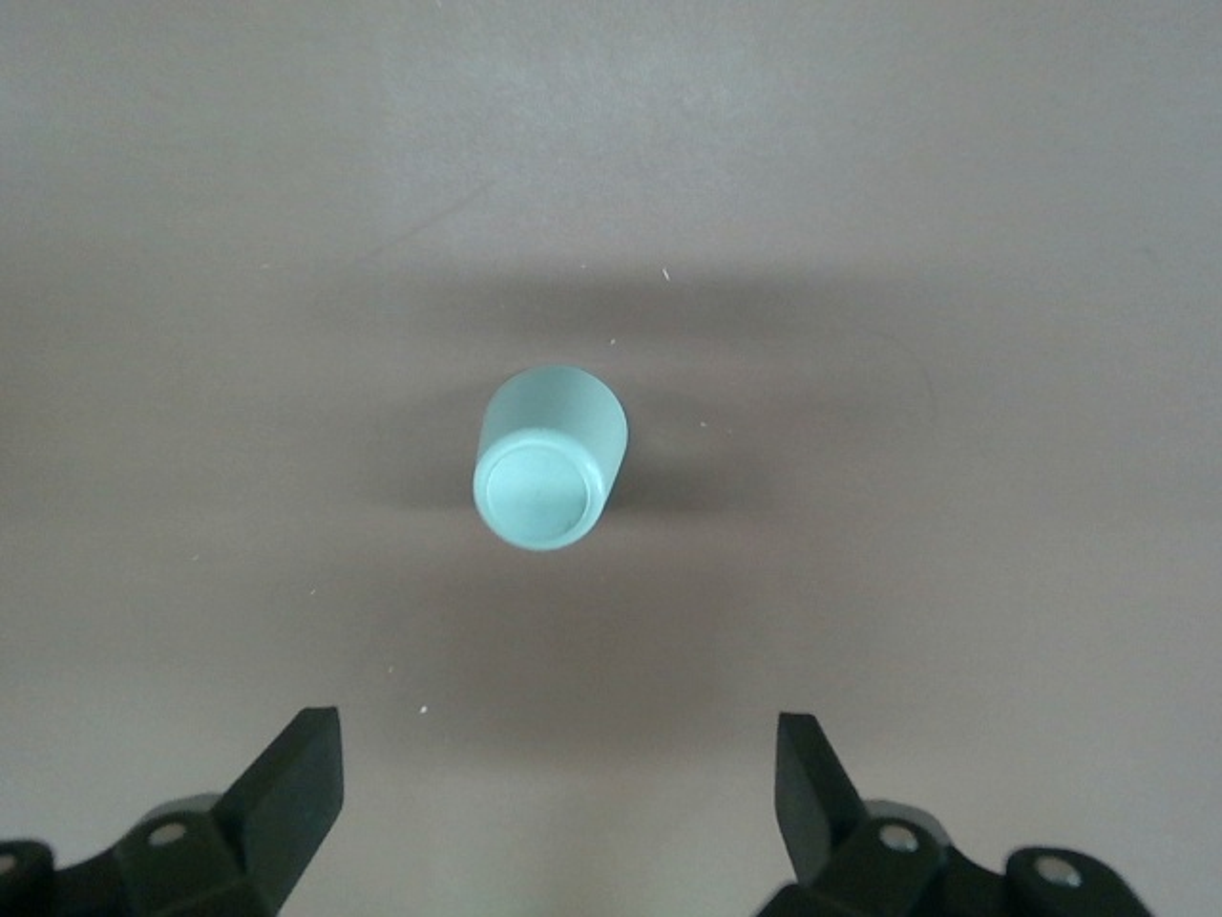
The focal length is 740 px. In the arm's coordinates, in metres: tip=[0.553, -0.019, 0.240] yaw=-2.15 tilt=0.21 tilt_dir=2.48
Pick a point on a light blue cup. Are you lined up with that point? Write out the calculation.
Light blue cup: at (554, 438)
Going straight down, the gripper lands at: (592, 486)
Offset right in the image ≈ -0.016 m
Offset up in the image ≈ 0.021 m
Image right, in the arm's axes = (cos(yaw), sin(yaw)) = (cos(-2.15), sin(-2.15)) = (-0.547, -0.837)
Image up, in the arm's axes = (-sin(yaw), cos(yaw)) = (0.837, -0.547)
Move = offset right × image right + offset up × image up = -0.016 × (-0.547, -0.837) + 0.021 × (0.837, -0.547) = (0.026, 0.002) m
Goal = tip + move = (0.553, -0.019) + (0.026, 0.002) = (0.579, -0.017) m
Length of the move = √(0.026² + 0.002²) = 0.026 m
Lined up (within 0.02 m)? 0.026 ≥ 0.02, so no
